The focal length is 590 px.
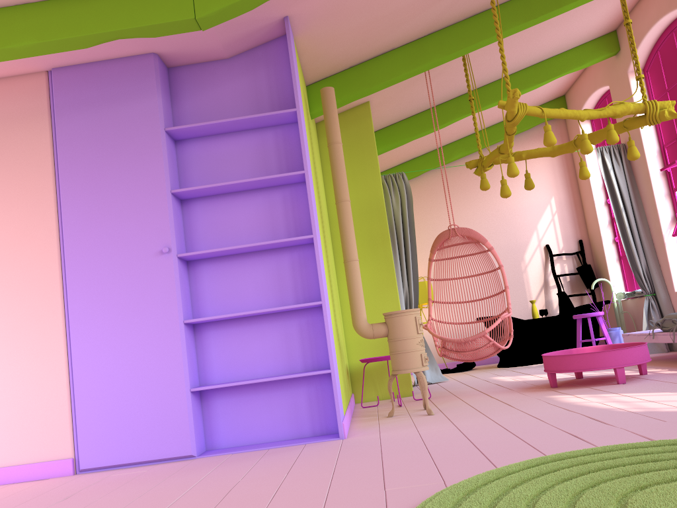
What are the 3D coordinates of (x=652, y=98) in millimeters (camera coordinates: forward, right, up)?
(7321, 3917, 2029)

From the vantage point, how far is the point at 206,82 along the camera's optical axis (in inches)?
180

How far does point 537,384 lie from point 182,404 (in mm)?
3339

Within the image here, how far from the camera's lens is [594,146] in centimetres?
914

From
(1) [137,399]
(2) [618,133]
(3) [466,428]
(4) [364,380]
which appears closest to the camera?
(3) [466,428]

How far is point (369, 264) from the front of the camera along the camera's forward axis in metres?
6.27

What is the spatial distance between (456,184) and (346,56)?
4.75 m

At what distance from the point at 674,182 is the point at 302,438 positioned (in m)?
5.71

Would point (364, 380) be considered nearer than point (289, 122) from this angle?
No

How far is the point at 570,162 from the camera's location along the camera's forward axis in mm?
9598

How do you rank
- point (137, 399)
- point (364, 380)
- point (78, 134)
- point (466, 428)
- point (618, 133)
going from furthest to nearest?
1. point (364, 380)
2. point (618, 133)
3. point (78, 134)
4. point (137, 399)
5. point (466, 428)

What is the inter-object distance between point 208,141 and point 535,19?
3330mm

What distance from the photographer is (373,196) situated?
637 centimetres

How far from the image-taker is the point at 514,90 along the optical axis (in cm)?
445

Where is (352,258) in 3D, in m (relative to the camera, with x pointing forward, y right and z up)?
(4.83, 0.11, 0.01)

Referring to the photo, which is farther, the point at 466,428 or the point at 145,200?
the point at 145,200

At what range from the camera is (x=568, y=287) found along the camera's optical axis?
9328 millimetres

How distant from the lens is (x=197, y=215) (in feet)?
14.5

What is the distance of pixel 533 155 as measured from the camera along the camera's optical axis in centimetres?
578

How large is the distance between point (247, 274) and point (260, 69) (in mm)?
1595

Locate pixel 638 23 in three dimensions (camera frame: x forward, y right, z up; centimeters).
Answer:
(699, 358, 283)

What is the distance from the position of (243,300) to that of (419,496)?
92.2 inches
